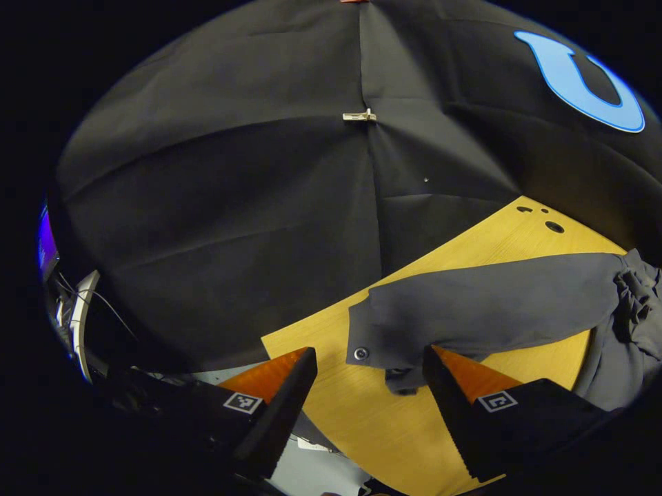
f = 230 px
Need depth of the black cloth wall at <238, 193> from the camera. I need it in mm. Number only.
517

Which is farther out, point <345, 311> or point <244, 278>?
point <244, 278>

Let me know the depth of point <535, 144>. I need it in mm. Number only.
299

